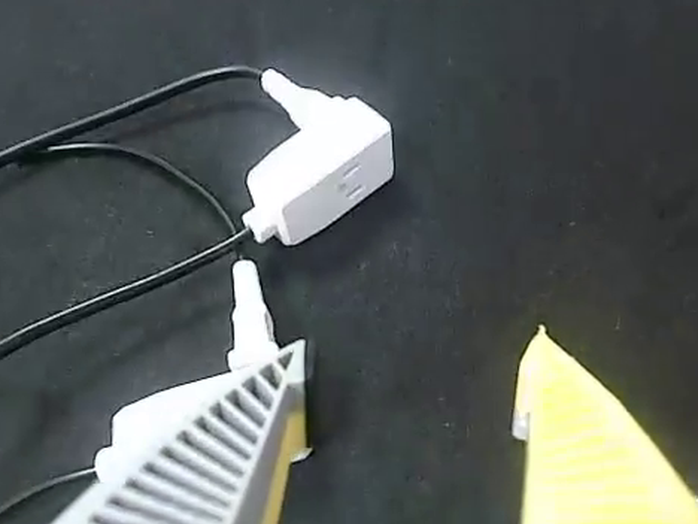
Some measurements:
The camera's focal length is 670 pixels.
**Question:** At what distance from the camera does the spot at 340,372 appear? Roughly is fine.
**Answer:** 218 millimetres

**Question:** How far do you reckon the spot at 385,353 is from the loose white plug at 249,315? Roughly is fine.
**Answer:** 45 millimetres

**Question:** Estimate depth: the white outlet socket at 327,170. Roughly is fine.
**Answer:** 224 millimetres

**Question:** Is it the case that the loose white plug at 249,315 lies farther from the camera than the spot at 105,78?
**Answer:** no

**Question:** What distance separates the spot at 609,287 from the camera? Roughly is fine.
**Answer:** 220 millimetres

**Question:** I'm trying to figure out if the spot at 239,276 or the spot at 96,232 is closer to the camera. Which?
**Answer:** the spot at 239,276

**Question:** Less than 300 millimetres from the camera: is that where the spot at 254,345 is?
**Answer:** yes

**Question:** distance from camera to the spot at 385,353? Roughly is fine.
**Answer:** 219 millimetres

